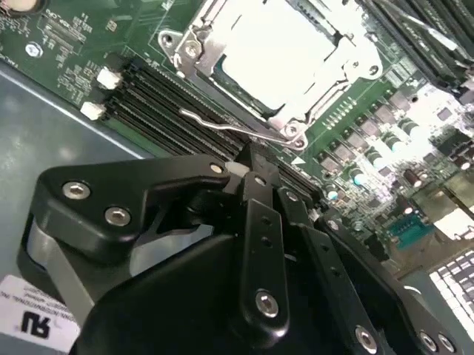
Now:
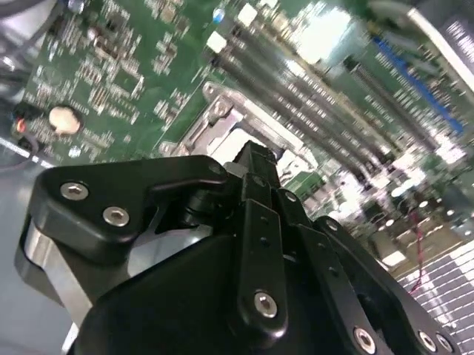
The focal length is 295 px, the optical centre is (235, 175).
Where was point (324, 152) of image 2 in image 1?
[394, 46]
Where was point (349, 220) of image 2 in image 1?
[416, 160]
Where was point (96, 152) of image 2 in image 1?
[66, 52]
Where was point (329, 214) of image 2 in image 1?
[395, 145]
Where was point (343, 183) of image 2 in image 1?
[415, 99]
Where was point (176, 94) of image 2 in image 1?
out of view
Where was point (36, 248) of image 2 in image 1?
on the gripper
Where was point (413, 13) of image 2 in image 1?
out of view
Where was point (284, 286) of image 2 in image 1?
on the gripper
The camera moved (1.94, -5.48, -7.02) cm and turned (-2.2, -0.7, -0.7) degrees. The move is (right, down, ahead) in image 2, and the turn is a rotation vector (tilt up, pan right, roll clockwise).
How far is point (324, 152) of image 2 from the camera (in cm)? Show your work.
In image 1: (394, 46)
Lens distortion: small
With the camera's turn undone = (394, 46) rotated by (2.2, 0.7, 0.7) degrees = (403, 33)
Parallax in y = 33 − 152 = -119 px
Pixels from centre = 33 − 175 = -142 px
Depth = (focal length × move down − pixels from centre × move ahead) / parallax = (295 × (-5.48) − (-142) × (-7.02)) / (-119) = (-1616.6 − 996.84) / (-119) = -2613.44 / (-119) = 22.0 cm
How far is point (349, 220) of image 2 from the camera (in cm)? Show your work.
In image 1: (416, 160)
Lens distortion: small
With the camera's turn undone = (416, 160) rotated by (2.2, 0.7, 0.7) degrees = (422, 151)
Parallax in x = 422 − 349 = 73 px
Pixels from centre = 422 − 235 = 187 px
Depth = (focal length × move right − pixels from centre × move ahead) / parallax = (295 × 1.94 − 187 × (-7.02)) / 73 = (572.3 − (-1312.74)) / 73 = 1885.04 / 73 = 25.8 cm
